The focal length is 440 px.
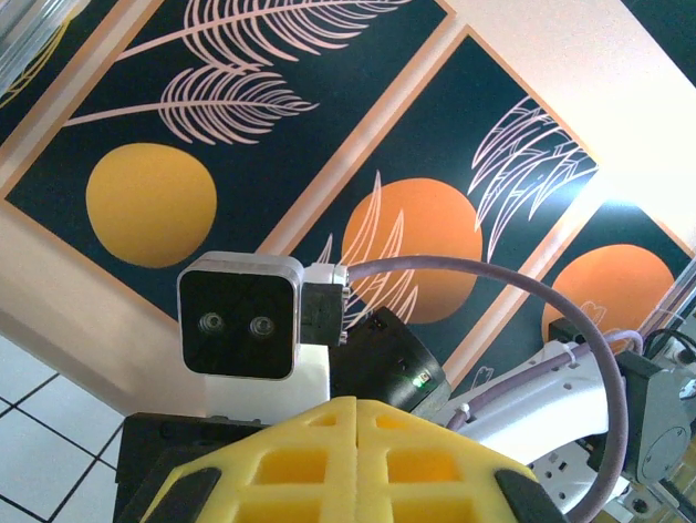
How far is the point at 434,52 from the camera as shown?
652 millimetres

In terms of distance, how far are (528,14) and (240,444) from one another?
77.8cm

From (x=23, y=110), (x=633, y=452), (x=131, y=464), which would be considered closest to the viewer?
(x=131, y=464)

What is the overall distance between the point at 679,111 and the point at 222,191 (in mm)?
754

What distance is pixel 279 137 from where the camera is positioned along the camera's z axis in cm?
63.5

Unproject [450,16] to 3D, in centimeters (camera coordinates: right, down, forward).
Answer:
(15.4, -36.6, 64.9)

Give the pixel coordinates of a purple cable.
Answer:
(531,284)

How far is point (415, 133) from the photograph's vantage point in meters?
0.663

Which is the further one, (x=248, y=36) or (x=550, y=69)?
(x=550, y=69)

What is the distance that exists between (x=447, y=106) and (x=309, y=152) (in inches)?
8.77

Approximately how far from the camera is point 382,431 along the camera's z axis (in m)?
0.075

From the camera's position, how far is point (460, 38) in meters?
0.655

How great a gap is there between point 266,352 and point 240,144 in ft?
1.728

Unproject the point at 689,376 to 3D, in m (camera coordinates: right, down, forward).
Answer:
(0.519, 0.174, 0.658)

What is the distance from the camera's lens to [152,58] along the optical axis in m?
0.597

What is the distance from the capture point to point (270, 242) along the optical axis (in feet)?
2.138

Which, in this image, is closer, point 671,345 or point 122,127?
point 122,127

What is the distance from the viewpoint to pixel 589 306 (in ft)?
2.444
